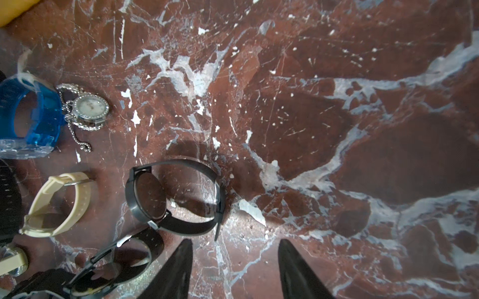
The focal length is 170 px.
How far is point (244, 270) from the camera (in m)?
0.15
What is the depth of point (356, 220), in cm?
12.4
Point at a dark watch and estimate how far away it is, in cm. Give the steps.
Location: (158, 217)
Endpoints: (125, 185), (224, 204)
Apparent size = √((224 − 125)² + (204 − 185)²) = 101 px
Real size ≈ 7.5 cm
Distance from the camera = focal length × real size / apparent size = 170 × 7.5 / 101 = 12.6 cm
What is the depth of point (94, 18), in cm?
16.3
